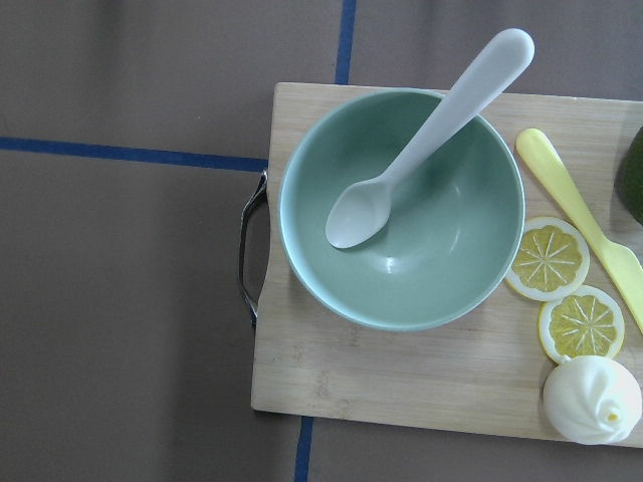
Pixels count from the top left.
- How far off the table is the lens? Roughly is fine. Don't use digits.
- Thirty-five centimetres
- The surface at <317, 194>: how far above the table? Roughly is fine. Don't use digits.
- Five centimetres
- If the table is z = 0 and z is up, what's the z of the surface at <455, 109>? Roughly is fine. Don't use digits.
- Nine centimetres
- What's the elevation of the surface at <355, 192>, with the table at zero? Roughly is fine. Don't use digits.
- Five centimetres
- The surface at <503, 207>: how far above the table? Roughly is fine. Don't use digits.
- Seven centimetres
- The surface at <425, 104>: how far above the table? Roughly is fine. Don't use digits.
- Seven centimetres
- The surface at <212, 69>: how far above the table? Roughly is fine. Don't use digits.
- Zero centimetres
